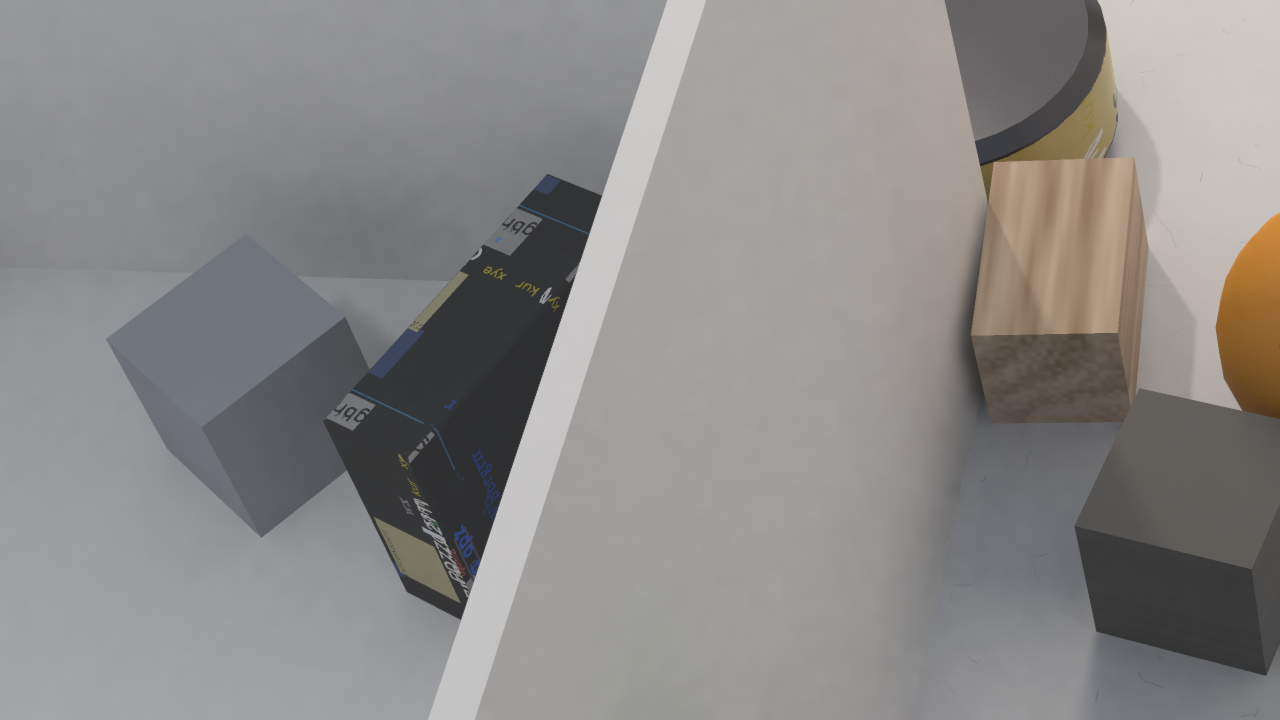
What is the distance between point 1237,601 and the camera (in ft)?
2.135

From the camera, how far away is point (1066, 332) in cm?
70.2

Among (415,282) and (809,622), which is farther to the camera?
(415,282)

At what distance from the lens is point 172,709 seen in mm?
730

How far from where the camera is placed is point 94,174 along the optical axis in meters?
0.804

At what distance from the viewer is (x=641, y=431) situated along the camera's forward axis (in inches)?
19.68

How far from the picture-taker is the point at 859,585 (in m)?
0.636

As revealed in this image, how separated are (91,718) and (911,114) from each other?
249 mm

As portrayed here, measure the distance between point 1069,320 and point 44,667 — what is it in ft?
0.872

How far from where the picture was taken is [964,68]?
76.3 cm

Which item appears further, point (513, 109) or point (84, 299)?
point (84, 299)

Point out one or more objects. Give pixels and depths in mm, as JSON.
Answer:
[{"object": "block", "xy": [1188, 532], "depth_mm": 649}]

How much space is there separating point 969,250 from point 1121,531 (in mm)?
96

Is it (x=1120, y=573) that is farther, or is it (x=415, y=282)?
(x=415, y=282)

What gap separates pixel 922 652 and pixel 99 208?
0.267 m

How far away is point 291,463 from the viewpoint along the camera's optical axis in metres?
0.753

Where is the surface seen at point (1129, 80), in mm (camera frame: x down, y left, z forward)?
(-74, -129, 797)

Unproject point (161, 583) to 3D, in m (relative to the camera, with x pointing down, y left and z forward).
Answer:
(0.056, 0.120, 0.757)
